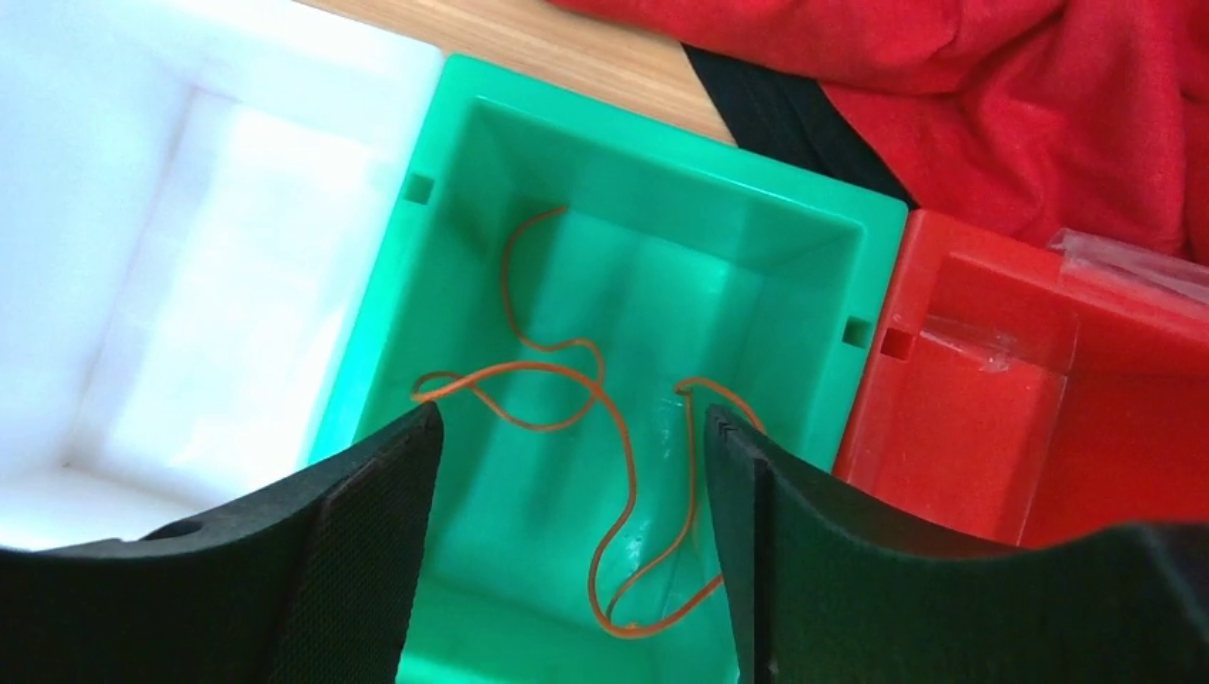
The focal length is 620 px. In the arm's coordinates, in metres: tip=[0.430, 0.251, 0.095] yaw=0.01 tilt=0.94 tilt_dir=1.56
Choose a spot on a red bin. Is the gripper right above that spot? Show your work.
Red bin: at (1025, 435)
Spot straight below the gripper: (576, 408)
Error right in the picture ≈ 0.166 m
Error up in the picture ≈ -0.010 m
Picture right, in the arm's axes = (cos(yaw), sin(yaw)) = (cos(0.01), sin(0.01)) = (1.000, 0.010)
Picture up, in the arm's axes = (-sin(yaw), cos(yaw)) = (-0.010, 1.000)
Move = error right × picture right + error up × picture up = 0.166 × (1.000, 0.010) + (-0.010) × (-0.010, 1.000) = (0.166, -0.008) m
Goal = tip + move = (0.430, 0.251) + (0.166, -0.008) = (0.596, 0.243) m
Distance to move = √(0.166² + (-0.008)²) = 0.166 m
Lined up (within 0.02 m)? 0.166 ≥ 0.02, so no
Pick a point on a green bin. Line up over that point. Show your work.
Green bin: at (712, 262)
Spot straight below the gripper: (576, 408)
Error right in the picture ≈ 0.050 m
Error up in the picture ≈ 0.054 m
Picture right, in the arm's axes = (cos(yaw), sin(yaw)) = (cos(0.01), sin(0.01)) = (1.000, 0.010)
Picture up, in the arm's axes = (-sin(yaw), cos(yaw)) = (-0.010, 1.000)
Move = error right × picture right + error up × picture up = 0.050 × (1.000, 0.010) + 0.054 × (-0.010, 1.000) = (0.049, 0.054) m
Goal = tip + move = (0.430, 0.251) + (0.049, 0.054) = (0.479, 0.305) m
Distance to move = √(0.049² + 0.054²) = 0.073 m
Lined up before moving (within 0.02 m)? 0.073 ≥ 0.02, so no
